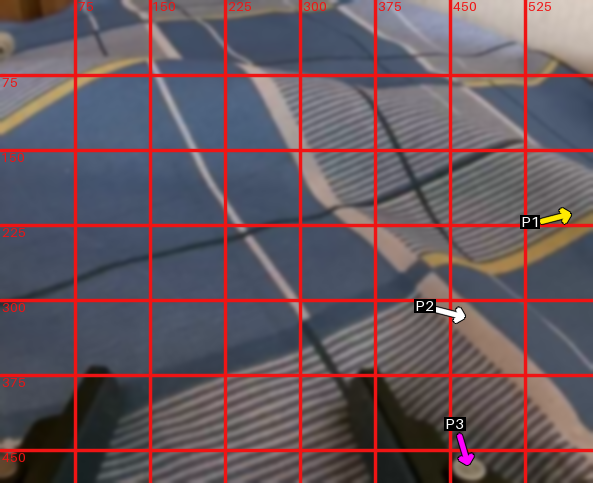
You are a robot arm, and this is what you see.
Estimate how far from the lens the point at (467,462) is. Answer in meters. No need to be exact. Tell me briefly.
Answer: From the lens, the point at (467,462) is about 0.08 metres away.
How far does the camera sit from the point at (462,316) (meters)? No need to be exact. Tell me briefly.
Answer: Along the camera's viewing axis, the point at (462,316) is 0.12 metres out.
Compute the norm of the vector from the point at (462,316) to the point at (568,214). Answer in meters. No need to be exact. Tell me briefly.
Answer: The point at (462,316) and the point at (568,214) are 0.09 metres apart.
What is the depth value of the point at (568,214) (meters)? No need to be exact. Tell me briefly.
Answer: Looking through the camera, the point at (568,214) is about 0.17 metres away.
